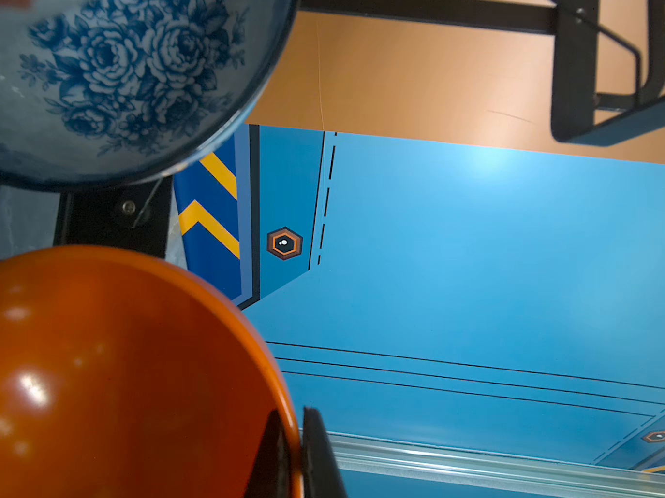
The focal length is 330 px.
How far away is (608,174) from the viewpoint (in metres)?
0.355

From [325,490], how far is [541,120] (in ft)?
1.154

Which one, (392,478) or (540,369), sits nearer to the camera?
(540,369)

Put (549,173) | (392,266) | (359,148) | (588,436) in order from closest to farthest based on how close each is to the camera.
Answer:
(359,148)
(549,173)
(392,266)
(588,436)

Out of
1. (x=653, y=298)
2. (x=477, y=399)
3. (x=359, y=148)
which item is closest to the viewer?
(x=359, y=148)

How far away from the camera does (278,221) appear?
37.9cm

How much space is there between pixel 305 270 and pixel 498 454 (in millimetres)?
584

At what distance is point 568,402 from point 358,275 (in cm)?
44.2

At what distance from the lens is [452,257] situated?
41.5 centimetres

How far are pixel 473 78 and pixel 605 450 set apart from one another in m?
0.738

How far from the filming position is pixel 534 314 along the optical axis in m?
0.475

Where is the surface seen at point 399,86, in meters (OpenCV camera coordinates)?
(0.058, -0.136, 0.296)

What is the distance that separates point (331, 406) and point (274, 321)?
236mm

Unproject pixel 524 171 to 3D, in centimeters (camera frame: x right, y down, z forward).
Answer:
(19.0, -7.4, 35.0)

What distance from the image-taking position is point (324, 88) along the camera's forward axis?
29.4cm

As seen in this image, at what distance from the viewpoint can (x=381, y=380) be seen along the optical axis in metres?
0.568

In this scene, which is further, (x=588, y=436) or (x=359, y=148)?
(x=588, y=436)

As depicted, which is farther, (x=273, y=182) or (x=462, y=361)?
(x=462, y=361)

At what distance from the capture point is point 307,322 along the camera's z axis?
0.484 metres

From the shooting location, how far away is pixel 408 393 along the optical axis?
590mm

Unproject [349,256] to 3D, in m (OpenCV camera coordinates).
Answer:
(0.018, 0.008, 0.412)

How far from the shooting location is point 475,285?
444mm

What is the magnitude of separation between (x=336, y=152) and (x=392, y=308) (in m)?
0.230
